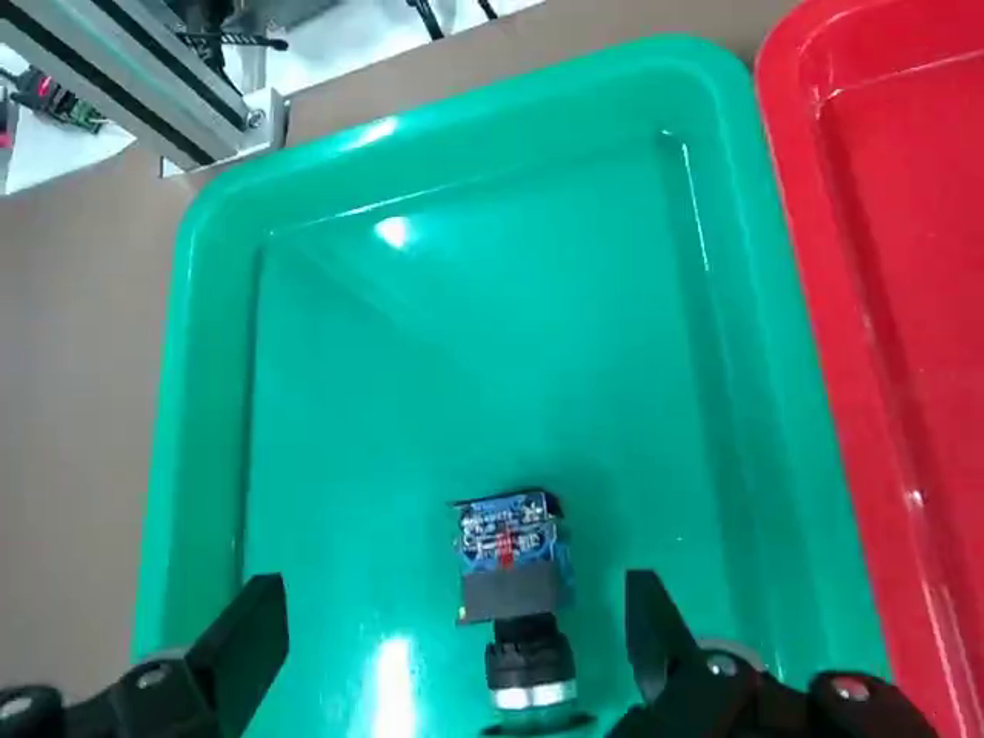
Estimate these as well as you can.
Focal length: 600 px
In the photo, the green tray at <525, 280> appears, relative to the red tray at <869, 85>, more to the left.
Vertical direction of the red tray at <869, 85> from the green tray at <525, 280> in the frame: up
